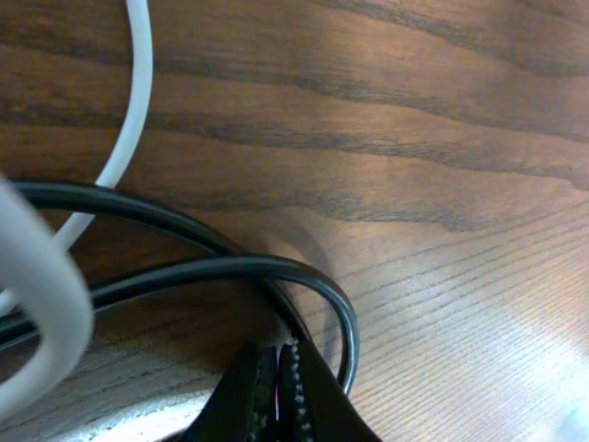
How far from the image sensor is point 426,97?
0.335 ft

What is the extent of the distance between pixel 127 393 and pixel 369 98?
8.2 cm

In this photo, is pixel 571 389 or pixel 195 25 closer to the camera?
pixel 195 25

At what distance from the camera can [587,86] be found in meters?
0.15

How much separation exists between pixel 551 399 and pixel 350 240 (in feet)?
0.82

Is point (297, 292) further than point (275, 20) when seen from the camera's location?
Yes

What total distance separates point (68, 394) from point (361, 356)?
8.1cm

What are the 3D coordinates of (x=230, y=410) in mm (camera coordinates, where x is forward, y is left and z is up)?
(62, 10, -30)

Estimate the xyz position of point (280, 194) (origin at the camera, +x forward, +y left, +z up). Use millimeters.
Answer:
(85, 3, 6)

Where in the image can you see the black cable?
(128, 205)

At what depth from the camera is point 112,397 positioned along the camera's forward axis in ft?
0.25

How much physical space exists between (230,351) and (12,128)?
62 mm

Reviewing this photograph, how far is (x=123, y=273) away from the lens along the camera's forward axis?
0.229ft

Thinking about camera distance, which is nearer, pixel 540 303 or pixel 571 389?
pixel 540 303

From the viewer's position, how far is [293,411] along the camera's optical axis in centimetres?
7.5

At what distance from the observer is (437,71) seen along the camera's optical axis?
10.1cm

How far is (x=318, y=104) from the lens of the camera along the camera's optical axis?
0.275ft

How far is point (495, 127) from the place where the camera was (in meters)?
0.12
